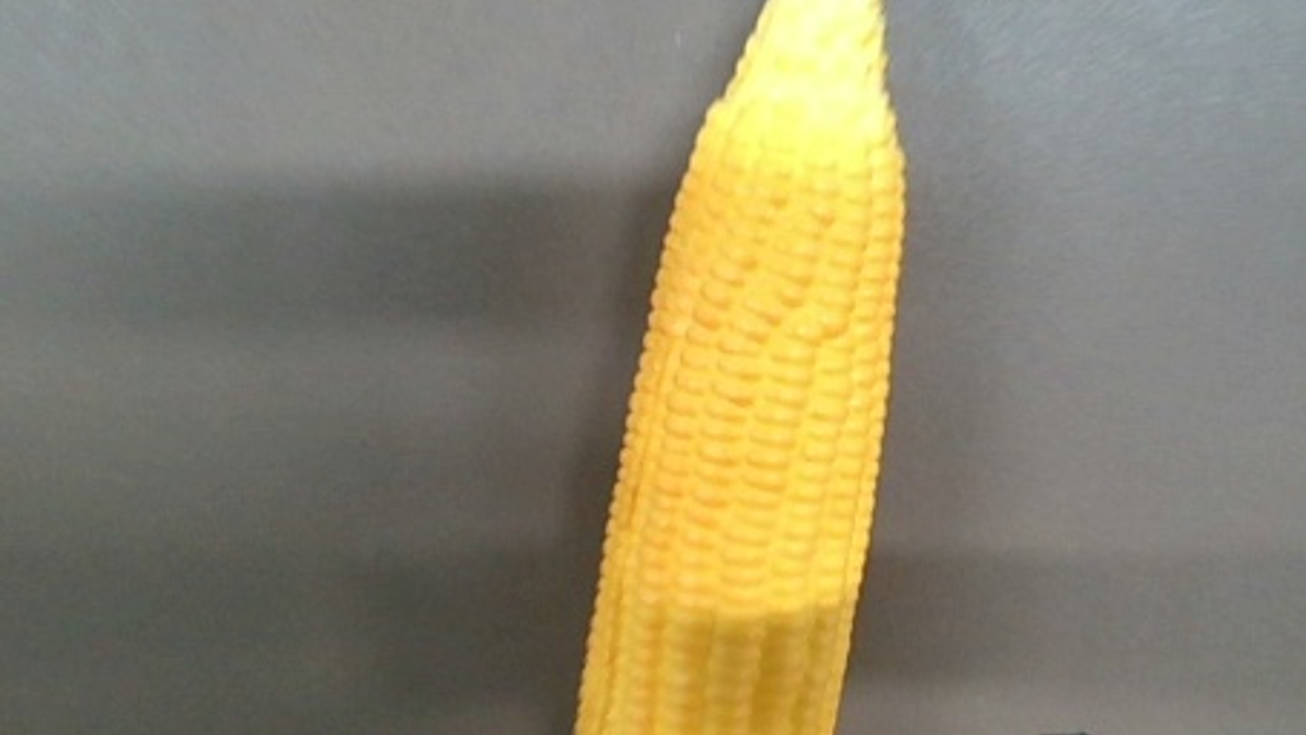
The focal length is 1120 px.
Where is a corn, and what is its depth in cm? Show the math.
Pixel: (753, 449)
Edges: (628, 432), (876, 478)
Size in the image = √((876 - 628)² + (478 - 432)²) = 252 px
Physical size ≈ 4.4 cm
Distance = focal length · physical size / size in the image = 1120 · 4.4 / 252 = 19.6 cm
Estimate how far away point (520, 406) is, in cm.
22.5
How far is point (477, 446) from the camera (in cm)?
22.7
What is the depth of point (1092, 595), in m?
0.23
